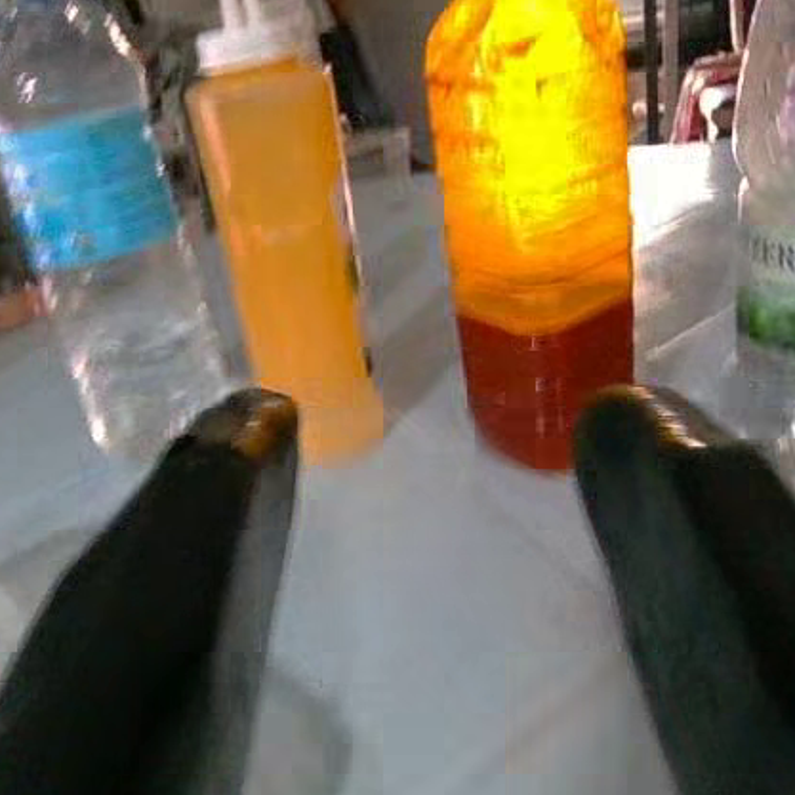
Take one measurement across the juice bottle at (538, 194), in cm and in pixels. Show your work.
Real span ~ 5.9 cm
Opposite edges: (443, 198), (628, 191)
Span in pixels = sqrt((628 - 443)**2 + (198 - 191)**2) = 185 px
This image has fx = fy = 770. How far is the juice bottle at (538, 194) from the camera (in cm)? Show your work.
Depth = focal length * real span / span in pixels = 770 * 5.9 / 185 = 24.6 cm
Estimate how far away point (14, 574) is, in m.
0.269
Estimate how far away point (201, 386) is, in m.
0.338
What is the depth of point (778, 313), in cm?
24.2
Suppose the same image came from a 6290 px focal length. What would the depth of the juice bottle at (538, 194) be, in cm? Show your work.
Depth = focal length * real span / span in pixels = 6290 * 5.9 / 185 = 200.6 cm
